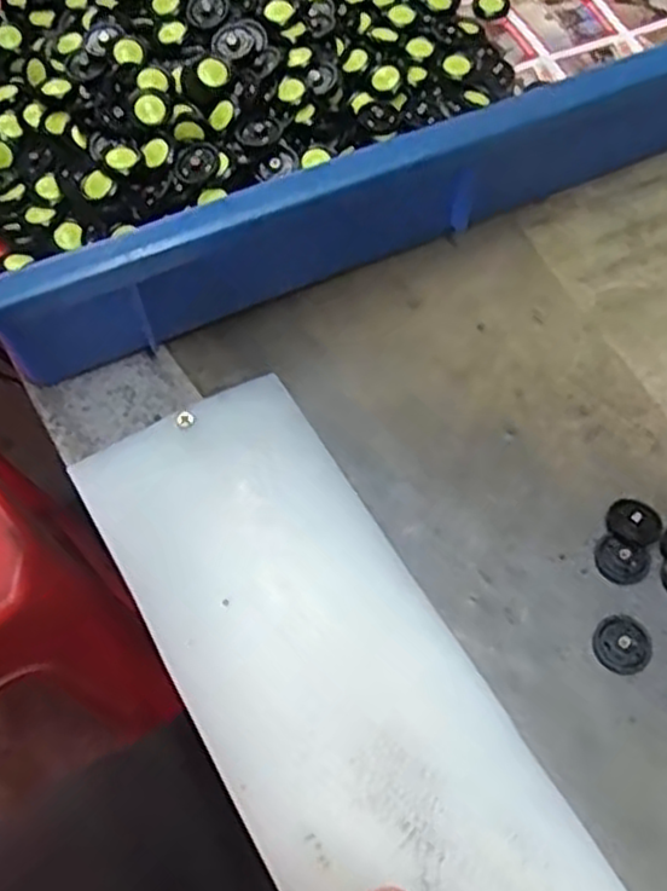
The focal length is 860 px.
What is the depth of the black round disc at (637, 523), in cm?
33.4
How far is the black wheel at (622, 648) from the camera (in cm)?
31.3
